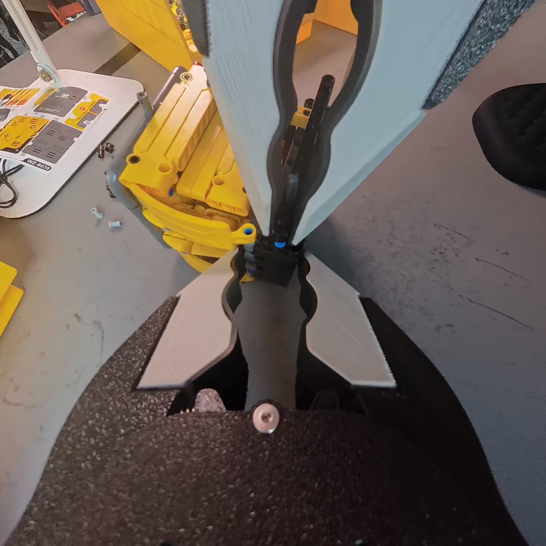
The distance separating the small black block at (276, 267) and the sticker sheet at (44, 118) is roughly 34 centimeters.
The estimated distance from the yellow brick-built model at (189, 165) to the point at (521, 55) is 43 centimeters.
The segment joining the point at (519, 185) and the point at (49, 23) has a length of 298 centimeters.
